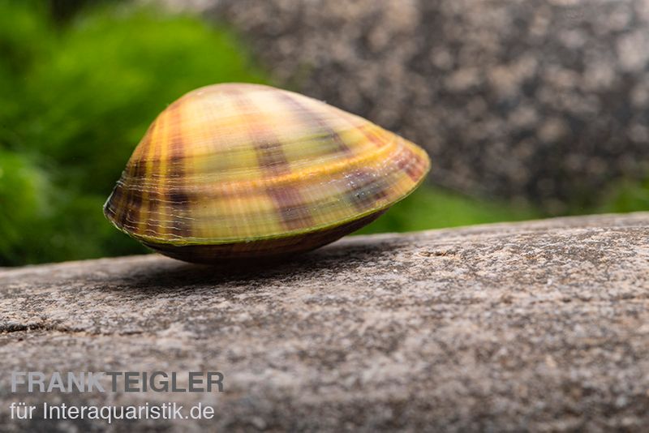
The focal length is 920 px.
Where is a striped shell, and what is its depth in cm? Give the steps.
Pixel: (257, 176)
Edge pixels: (113, 190), (427, 159)
Size in pixels = sqrt((427 - 113)^2 + (190 - 159)^2) = 316 px
Real size ≈ 3.0 cm
Distance = focal length * real size / size in pixels = 920 * 3.0 / 316 = 8.7 cm
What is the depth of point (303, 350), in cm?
7.4
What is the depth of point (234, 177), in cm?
8.6
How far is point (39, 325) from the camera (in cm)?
8.3
